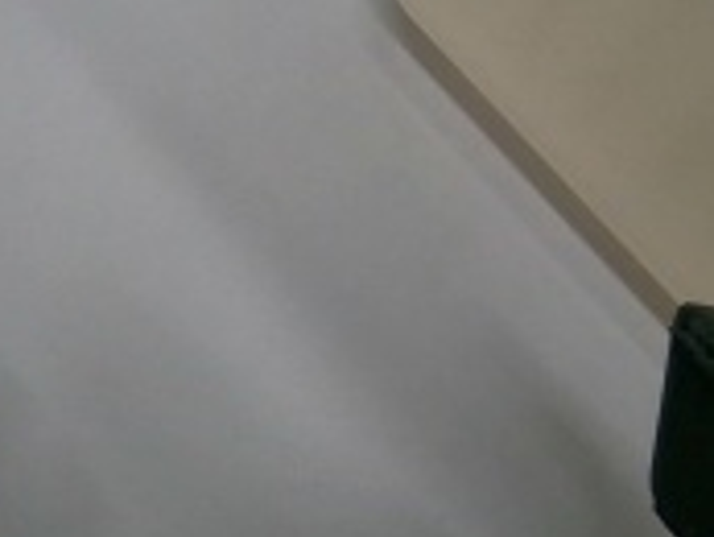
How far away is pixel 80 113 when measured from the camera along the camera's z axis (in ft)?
0.47

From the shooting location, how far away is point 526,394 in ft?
0.47

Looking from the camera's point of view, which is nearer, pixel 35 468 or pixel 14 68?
pixel 35 468

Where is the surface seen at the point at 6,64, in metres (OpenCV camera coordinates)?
(-0.058, -0.034, 0.142)

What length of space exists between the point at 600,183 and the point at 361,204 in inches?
1.63

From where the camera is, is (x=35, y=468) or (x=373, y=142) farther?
(x=373, y=142)

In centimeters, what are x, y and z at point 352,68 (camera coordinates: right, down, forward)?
(-0.1, -3.7, 16.9)

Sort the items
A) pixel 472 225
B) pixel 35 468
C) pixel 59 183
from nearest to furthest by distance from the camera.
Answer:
pixel 35 468 < pixel 59 183 < pixel 472 225

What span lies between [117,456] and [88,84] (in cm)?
6.5

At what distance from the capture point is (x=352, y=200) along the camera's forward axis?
0.502 feet

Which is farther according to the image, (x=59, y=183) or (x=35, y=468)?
(x=59, y=183)

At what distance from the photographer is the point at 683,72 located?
5.49 inches

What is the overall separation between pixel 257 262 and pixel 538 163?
0.06 m

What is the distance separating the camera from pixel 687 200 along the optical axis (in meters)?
0.15

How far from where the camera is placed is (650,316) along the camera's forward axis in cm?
16.4

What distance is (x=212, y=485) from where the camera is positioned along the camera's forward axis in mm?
119

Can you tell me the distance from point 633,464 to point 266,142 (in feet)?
0.26

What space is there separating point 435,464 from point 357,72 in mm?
76

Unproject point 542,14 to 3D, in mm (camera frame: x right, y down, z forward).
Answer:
(30, -42, 153)

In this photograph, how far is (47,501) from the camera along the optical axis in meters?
0.11

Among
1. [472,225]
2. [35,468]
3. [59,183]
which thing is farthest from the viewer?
[472,225]

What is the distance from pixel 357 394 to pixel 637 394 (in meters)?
0.05

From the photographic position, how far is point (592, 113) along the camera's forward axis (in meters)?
0.15
